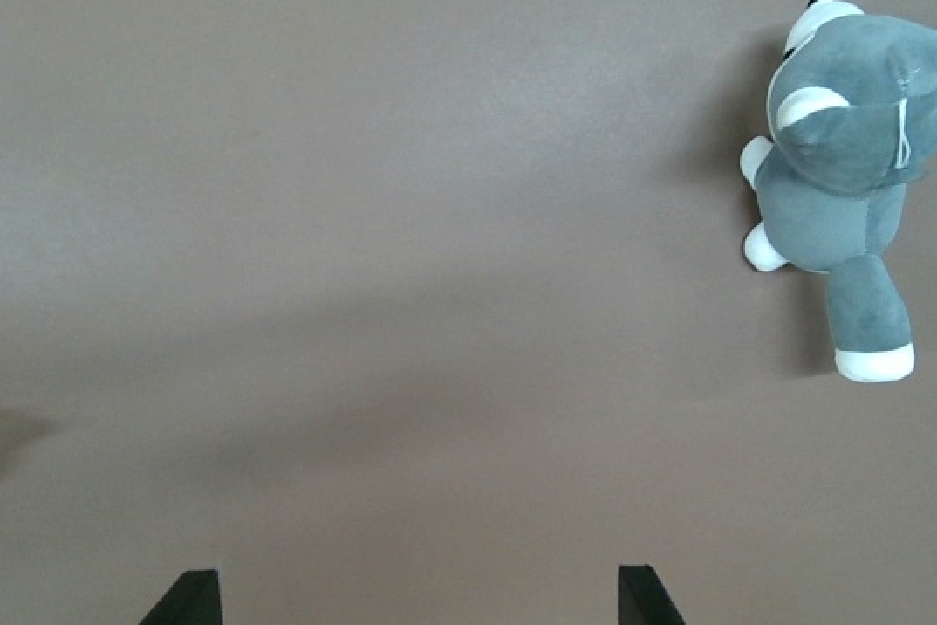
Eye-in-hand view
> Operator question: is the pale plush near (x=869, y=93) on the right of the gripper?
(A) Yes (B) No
(A)
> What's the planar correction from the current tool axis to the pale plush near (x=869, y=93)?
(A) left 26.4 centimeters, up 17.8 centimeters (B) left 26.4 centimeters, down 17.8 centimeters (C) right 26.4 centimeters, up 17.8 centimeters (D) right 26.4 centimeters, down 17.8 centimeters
(C)
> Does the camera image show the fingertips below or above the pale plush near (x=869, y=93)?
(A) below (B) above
(A)
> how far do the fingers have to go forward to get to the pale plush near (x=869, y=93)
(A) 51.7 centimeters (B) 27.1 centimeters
(B)
